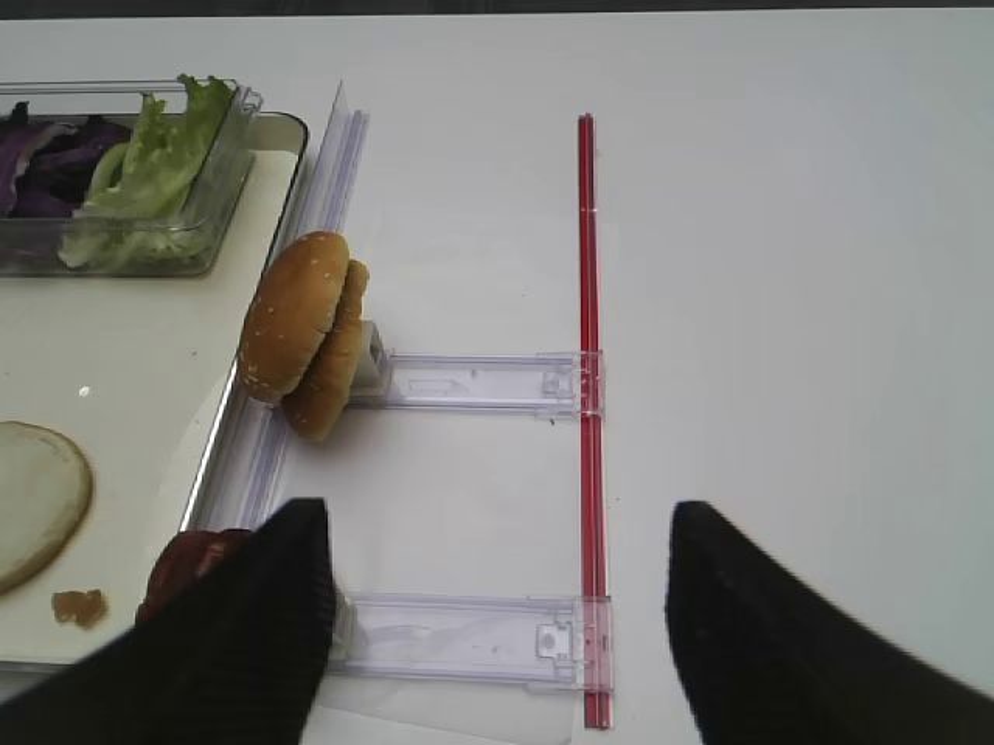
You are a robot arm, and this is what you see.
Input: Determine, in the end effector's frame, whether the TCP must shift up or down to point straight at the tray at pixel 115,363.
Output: Down.
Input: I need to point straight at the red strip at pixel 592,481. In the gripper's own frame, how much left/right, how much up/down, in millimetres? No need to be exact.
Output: 41 mm to the right and 102 mm down.
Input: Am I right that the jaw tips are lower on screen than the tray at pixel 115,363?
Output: Yes.
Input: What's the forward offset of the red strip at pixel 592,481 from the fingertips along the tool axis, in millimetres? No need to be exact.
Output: Approx. 189 mm.
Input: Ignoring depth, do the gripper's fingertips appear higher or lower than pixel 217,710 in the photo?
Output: Higher.
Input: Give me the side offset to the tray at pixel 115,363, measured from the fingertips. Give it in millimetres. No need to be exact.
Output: 192 mm to the left.
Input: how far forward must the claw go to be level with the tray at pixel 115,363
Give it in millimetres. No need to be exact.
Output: Approx. 257 mm.
